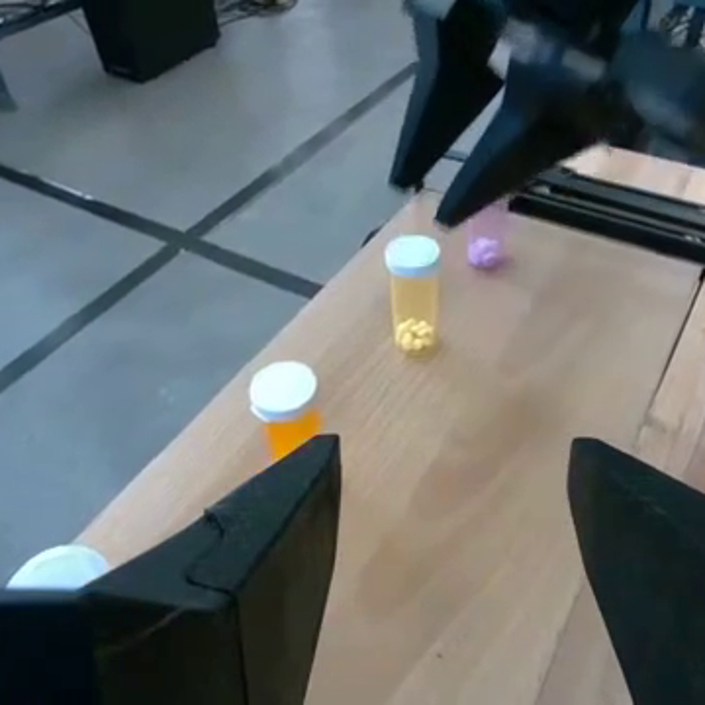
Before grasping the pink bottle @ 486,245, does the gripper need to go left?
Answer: No
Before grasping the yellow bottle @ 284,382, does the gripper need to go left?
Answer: Yes
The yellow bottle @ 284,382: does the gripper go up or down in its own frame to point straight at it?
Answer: Go down.
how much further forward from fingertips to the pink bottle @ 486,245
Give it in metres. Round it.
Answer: Approximately 0.29 m.
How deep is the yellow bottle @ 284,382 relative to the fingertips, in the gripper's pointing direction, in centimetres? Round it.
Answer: The yellow bottle @ 284,382: 13 cm.
